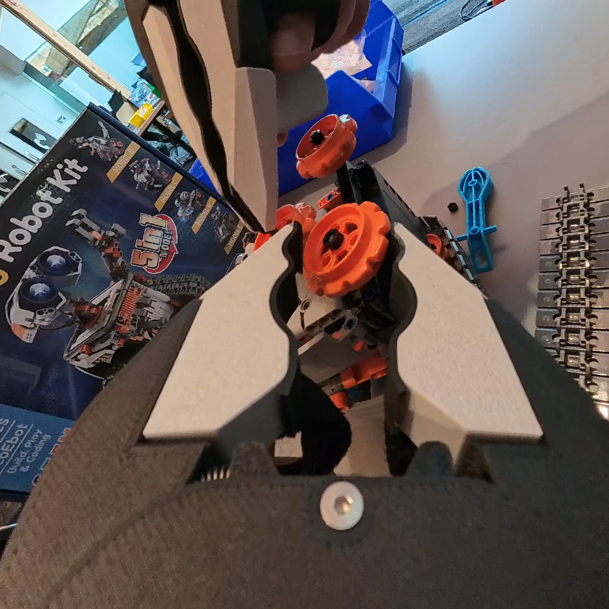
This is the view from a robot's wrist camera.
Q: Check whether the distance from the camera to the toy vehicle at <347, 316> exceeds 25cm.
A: no
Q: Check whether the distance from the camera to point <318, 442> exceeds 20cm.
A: no
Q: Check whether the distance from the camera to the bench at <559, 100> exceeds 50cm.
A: no
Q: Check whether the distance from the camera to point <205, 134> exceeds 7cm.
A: yes
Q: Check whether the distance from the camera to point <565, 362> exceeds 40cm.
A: no
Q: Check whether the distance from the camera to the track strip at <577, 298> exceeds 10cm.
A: yes
